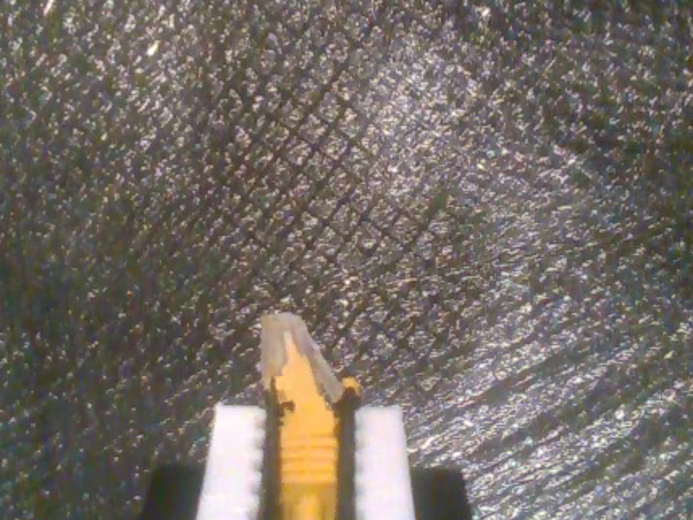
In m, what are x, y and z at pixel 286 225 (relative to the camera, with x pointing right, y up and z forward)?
(-0.020, 0.011, 0.325)

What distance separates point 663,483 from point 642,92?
5.02 inches

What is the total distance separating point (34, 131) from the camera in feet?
1.057

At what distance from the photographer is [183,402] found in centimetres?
32.9

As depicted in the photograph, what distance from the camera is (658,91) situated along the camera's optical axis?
0.321 metres

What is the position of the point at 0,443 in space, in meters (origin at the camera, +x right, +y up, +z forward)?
(-0.115, -0.061, 0.330)

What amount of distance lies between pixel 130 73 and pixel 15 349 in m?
0.100

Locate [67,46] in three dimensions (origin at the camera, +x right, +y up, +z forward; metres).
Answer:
(-0.092, 0.070, 0.319)

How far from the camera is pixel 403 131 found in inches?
12.71

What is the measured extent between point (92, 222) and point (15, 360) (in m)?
0.053

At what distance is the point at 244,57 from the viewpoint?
1.050 feet

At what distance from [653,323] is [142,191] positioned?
0.173 meters

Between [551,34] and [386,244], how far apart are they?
8.7 centimetres

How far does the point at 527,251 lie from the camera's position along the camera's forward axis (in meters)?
0.325

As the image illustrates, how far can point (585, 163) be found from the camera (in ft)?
1.059

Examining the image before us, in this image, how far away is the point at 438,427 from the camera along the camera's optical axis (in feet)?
1.079

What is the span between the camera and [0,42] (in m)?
0.319

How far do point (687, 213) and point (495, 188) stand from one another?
6.2 centimetres
